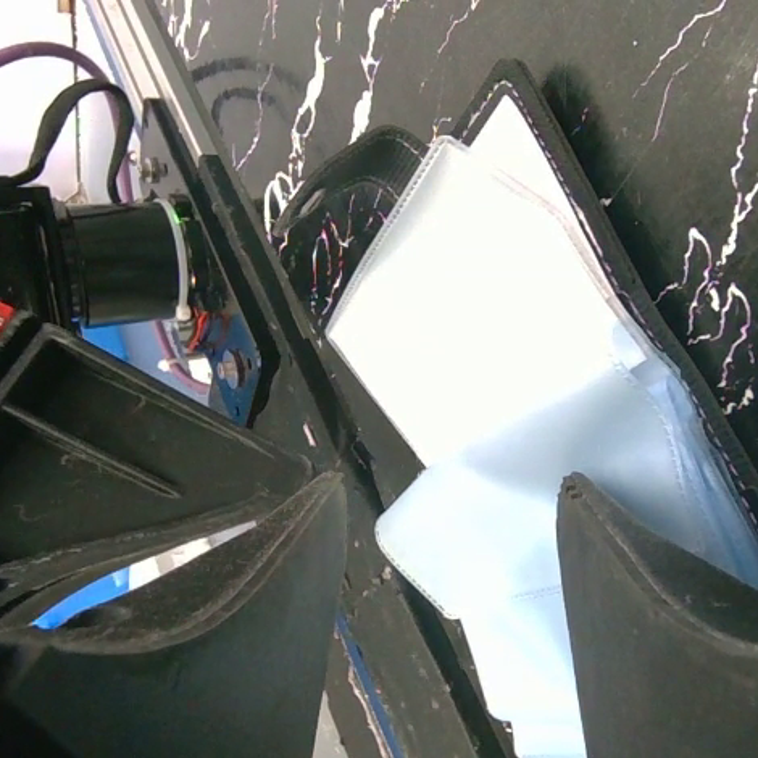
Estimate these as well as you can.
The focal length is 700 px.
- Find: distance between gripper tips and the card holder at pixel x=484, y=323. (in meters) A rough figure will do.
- approx. 0.04 m
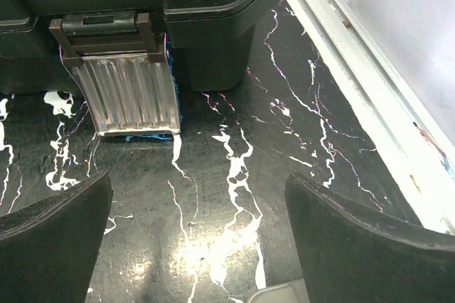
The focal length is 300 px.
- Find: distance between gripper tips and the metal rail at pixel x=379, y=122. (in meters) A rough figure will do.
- approx. 0.18 m
